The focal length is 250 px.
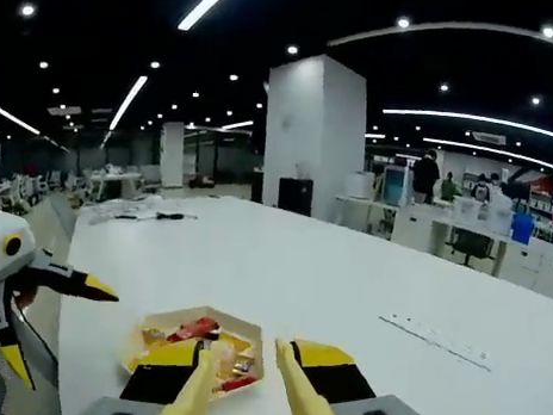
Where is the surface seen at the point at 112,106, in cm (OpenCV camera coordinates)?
(-382.5, -255.9, 478.8)

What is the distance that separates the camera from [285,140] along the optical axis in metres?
3.265

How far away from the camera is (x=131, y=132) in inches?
209.46

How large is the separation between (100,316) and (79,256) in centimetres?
36.3

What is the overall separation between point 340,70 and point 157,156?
482.5 cm

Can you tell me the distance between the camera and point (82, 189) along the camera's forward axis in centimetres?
467.7

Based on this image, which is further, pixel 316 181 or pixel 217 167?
pixel 217 167

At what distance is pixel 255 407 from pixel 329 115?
9.937 feet

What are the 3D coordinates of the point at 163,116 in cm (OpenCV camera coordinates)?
(-278.2, -239.2, 566.7)

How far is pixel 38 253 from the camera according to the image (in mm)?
211

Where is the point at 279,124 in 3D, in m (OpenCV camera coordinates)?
(0.058, -1.137, 3.333)

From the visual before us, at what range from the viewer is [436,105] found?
3.995 metres

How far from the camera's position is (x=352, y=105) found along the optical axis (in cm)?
309.4

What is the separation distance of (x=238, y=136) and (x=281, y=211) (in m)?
4.599

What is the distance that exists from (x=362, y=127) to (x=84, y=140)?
6.145m

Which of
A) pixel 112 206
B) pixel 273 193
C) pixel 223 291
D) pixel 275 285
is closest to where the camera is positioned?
pixel 223 291

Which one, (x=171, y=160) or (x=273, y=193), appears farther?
(x=171, y=160)

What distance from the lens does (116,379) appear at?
23.1cm

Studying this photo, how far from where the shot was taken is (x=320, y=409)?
0.053 m

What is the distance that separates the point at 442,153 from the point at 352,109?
433.4 cm

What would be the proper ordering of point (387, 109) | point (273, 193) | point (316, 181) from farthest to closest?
point (387, 109) > point (273, 193) > point (316, 181)

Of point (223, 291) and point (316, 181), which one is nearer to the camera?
point (223, 291)

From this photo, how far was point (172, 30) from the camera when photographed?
96.04 inches
